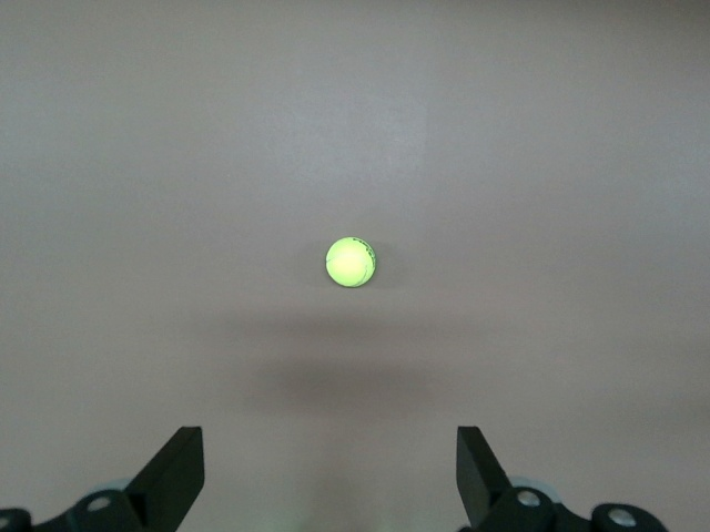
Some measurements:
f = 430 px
camera-to-point x=93, y=420 distance: 60.0 centimetres
point x=692, y=277 distance from viewpoint: 56.0 centimetres
d(point x=692, y=277, point x=599, y=389): 19.0 centimetres
point x=599, y=389 range from camera: 58.7 centimetres
camera-to-point x=351, y=374 distance: 59.0 centimetres
